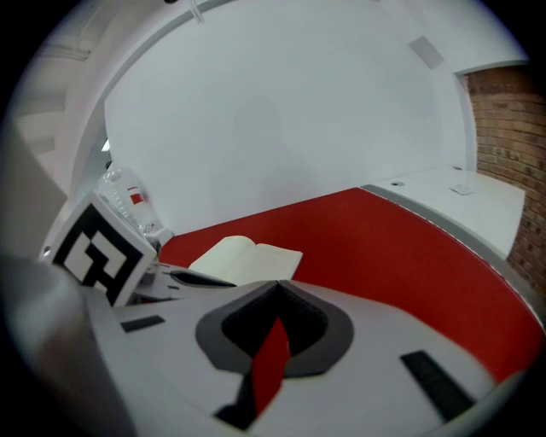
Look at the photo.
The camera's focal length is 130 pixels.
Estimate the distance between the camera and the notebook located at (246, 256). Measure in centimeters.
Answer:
Roughly 34.2 cm
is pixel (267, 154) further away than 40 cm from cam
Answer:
Yep
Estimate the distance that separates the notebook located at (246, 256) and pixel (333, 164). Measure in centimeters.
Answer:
Roughly 52.3 cm
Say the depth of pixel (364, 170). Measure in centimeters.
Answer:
Roughly 52.7 cm
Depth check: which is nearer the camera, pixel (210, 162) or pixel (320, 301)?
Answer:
Pixel (320, 301)
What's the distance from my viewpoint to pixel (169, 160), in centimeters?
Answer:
Roughly 53.6 cm
